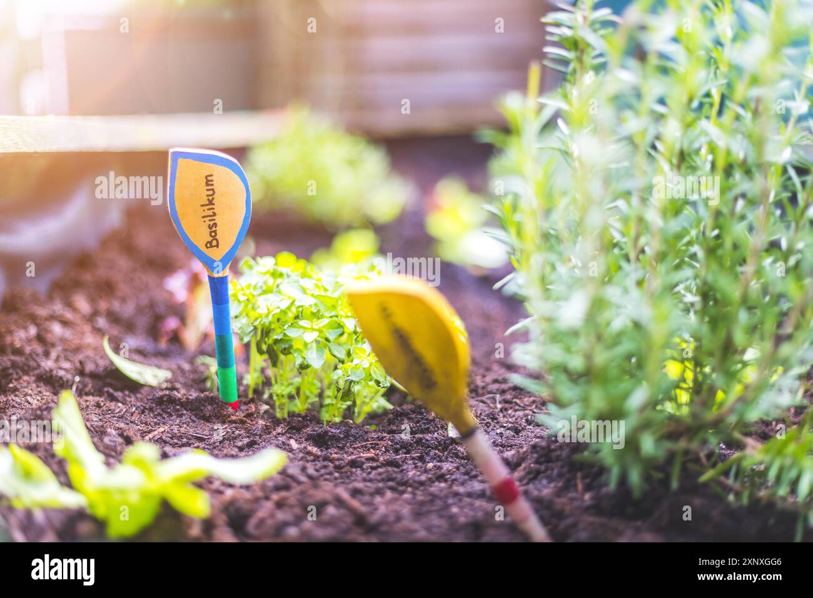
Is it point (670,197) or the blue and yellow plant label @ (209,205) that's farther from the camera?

blue and yellow plant label @ (209,205)

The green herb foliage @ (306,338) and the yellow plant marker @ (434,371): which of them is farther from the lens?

green herb foliage

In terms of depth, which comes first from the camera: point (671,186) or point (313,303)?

point (671,186)

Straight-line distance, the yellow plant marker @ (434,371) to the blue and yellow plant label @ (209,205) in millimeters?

197

